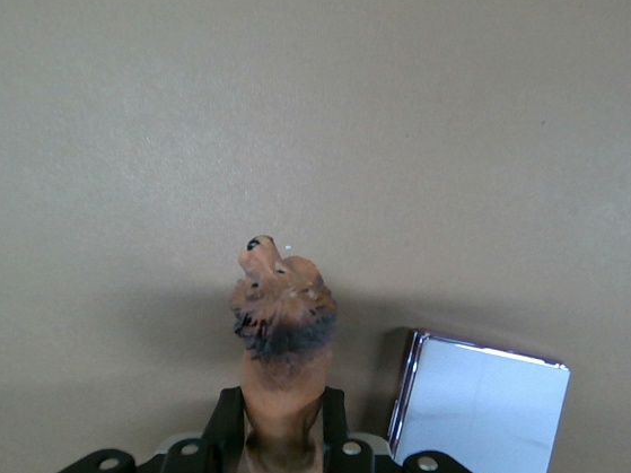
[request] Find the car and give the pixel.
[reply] This photo doesn't show any car.
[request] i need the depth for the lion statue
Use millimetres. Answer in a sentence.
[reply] From where the picture was taken, the lion statue is about 122 mm away.
